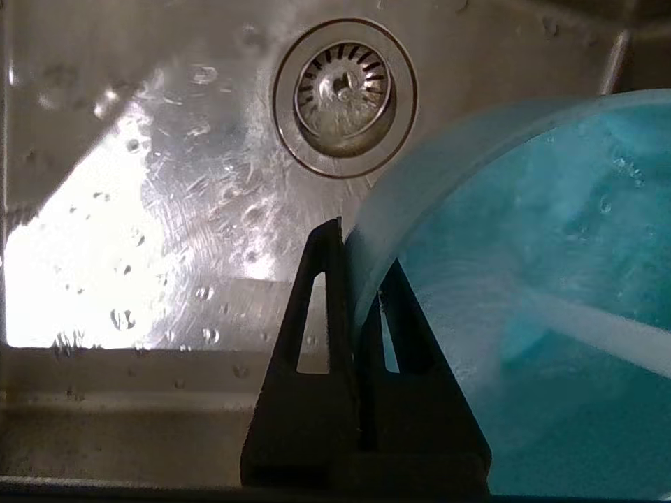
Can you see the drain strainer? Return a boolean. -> True
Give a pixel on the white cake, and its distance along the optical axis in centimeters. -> White cake not found
